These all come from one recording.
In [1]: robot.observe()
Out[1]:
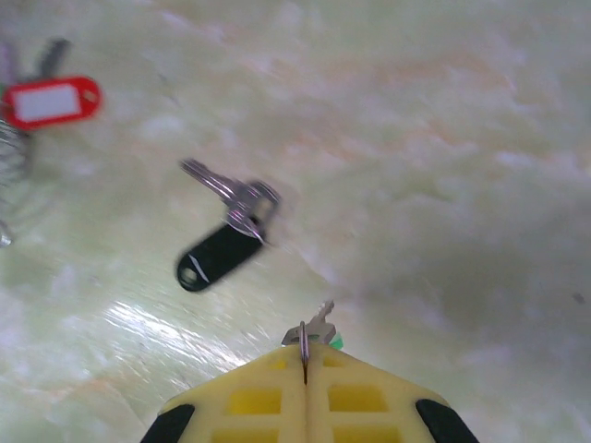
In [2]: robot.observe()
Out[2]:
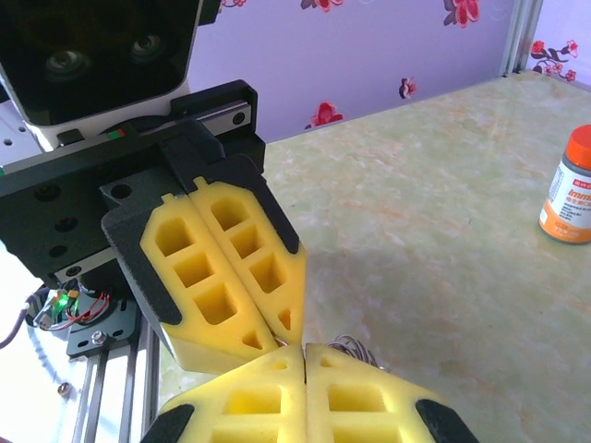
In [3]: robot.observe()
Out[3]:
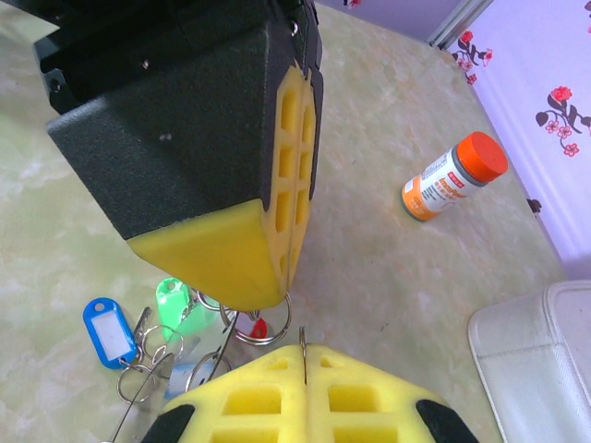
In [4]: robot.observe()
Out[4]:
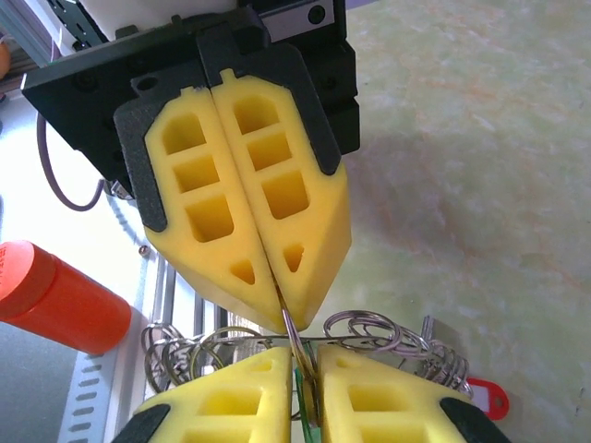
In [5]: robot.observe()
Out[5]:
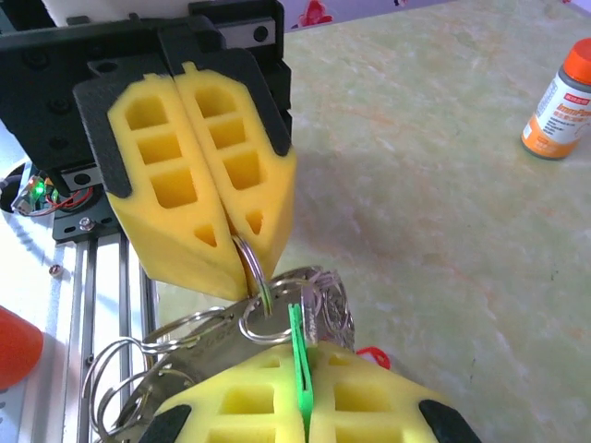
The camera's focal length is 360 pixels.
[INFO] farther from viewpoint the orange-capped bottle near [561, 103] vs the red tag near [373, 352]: The orange-capped bottle
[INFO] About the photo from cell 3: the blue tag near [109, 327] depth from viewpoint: 9.2 inches
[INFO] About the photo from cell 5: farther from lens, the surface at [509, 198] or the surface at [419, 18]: The surface at [419, 18]
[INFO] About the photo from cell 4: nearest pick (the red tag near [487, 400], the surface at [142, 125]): The surface at [142, 125]
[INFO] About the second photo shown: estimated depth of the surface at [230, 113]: 5.7 inches
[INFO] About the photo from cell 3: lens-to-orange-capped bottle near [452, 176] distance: 14.5 inches
